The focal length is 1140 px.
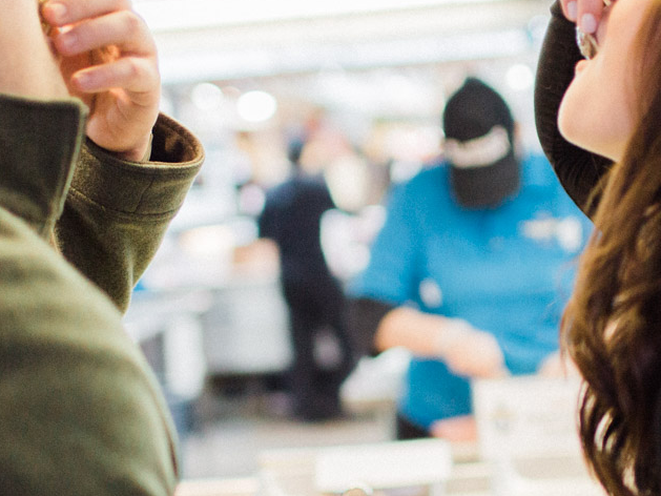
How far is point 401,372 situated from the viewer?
9368mm

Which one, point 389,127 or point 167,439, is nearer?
point 167,439

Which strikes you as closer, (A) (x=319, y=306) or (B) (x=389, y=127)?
(A) (x=319, y=306)

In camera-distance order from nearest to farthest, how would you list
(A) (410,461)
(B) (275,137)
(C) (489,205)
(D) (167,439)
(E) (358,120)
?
(D) (167,439) → (A) (410,461) → (C) (489,205) → (B) (275,137) → (E) (358,120)

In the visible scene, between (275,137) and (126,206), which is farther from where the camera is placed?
(275,137)

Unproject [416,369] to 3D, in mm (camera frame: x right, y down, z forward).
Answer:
(261, 368, 3438)

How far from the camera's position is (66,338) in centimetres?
73

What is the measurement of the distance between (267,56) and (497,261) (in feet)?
28.5

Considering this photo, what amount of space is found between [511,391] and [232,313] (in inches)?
291

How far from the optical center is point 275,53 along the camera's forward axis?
11569mm

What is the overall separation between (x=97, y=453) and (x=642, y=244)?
49 cm

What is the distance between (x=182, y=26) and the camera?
8614 mm

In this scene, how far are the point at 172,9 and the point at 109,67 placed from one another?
6.73 meters

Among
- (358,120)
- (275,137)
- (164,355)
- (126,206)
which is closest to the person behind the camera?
(126,206)

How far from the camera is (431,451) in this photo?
2437 millimetres

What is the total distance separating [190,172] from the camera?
1.41 metres

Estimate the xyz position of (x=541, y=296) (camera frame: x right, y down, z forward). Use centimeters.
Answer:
(63, 15, 339)

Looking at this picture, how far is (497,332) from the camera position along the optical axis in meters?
3.36

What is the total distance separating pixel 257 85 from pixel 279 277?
713 cm

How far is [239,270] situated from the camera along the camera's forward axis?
10.2 meters

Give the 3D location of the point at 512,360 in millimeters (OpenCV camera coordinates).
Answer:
(533, 330, 3301)

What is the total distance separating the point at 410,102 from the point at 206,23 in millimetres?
10322

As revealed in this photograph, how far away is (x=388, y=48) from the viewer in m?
12.4
